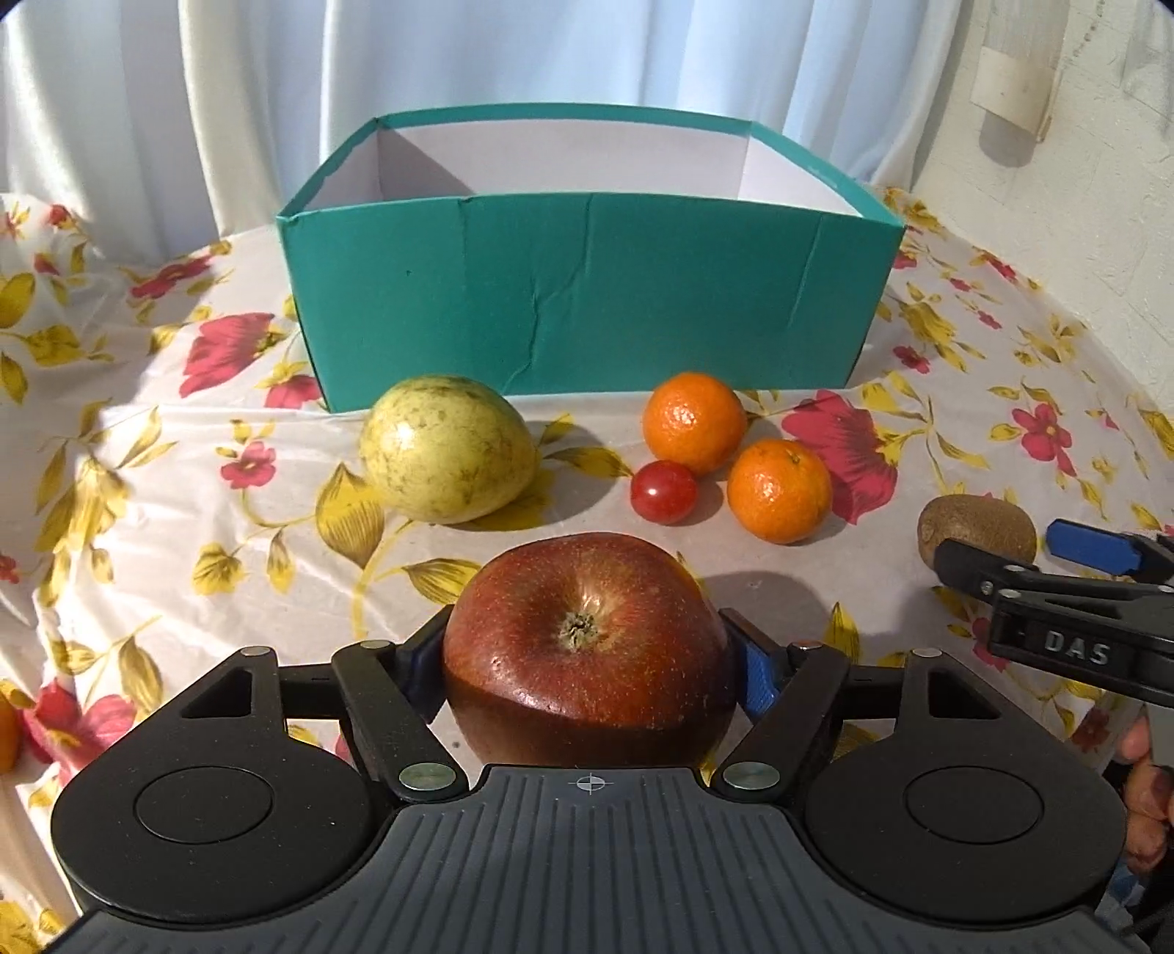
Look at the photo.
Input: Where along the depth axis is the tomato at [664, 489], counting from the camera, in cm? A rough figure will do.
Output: Looks like 22 centimetres.
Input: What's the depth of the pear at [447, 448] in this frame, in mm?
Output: The depth is 179 millimetres.
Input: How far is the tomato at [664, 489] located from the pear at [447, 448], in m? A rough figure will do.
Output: approx 0.09 metres
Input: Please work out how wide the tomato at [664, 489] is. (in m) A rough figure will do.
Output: Something like 0.03 metres.
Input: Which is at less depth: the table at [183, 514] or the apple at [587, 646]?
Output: Going with the apple.
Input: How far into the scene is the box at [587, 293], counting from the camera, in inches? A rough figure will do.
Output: Roughly 9 inches from the viewpoint.
